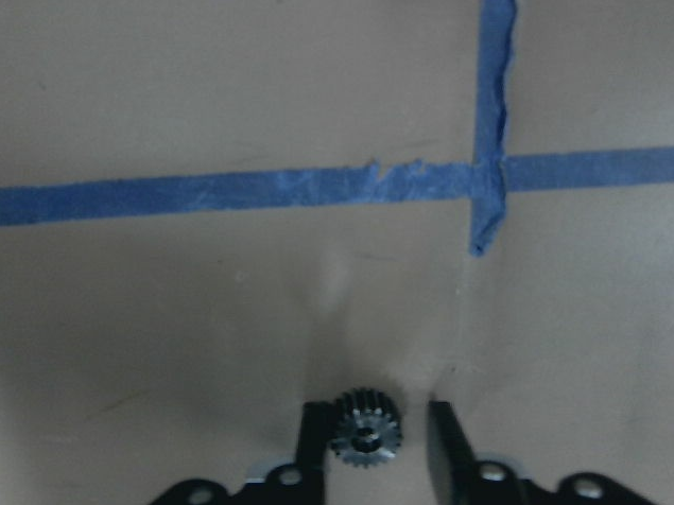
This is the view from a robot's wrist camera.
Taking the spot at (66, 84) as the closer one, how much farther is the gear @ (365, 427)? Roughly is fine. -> ~0.03 m
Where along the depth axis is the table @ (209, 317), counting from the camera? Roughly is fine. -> ~0.14 m
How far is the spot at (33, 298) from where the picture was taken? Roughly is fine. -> ~0.14 m
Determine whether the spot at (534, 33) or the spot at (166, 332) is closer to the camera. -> the spot at (534, 33)
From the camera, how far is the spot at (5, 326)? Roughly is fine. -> ~0.14 m
